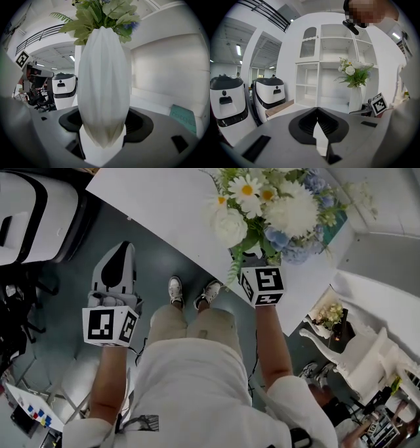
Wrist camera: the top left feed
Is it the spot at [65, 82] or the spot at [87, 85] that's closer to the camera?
The spot at [87, 85]

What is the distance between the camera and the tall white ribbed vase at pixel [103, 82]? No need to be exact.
~7 centimeters

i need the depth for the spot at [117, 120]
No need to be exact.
~7 centimeters

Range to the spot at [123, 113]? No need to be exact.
~7 centimeters

